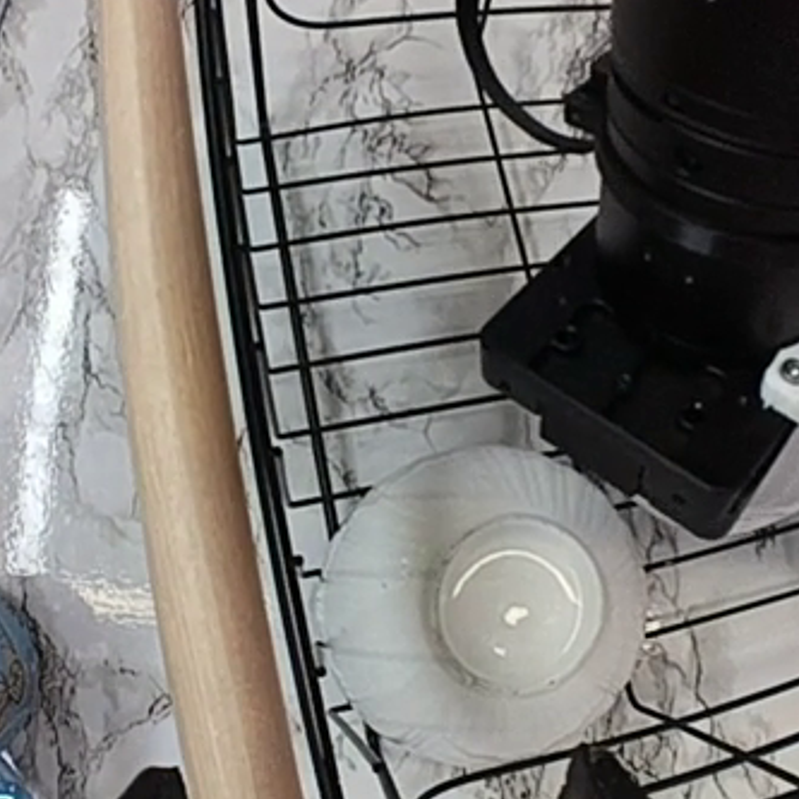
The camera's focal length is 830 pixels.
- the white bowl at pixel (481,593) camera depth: 23.9 centimetres.
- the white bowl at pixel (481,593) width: 10.3 centimetres.
